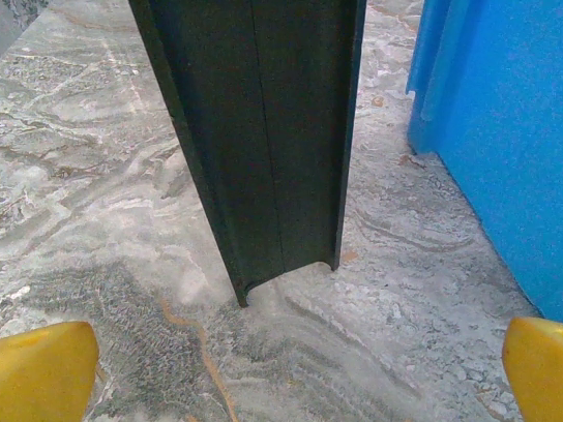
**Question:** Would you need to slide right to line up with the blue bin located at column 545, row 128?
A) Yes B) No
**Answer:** A)

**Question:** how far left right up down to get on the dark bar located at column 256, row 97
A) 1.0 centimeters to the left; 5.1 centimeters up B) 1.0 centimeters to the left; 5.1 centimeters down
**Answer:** A)

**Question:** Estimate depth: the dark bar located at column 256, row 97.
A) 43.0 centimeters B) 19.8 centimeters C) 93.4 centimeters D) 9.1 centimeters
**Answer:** D)

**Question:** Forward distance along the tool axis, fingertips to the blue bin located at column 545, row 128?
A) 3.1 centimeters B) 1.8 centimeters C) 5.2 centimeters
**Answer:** C)

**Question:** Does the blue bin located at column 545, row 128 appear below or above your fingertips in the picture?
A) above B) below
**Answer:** A)

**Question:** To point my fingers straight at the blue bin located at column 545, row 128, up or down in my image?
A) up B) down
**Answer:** A)

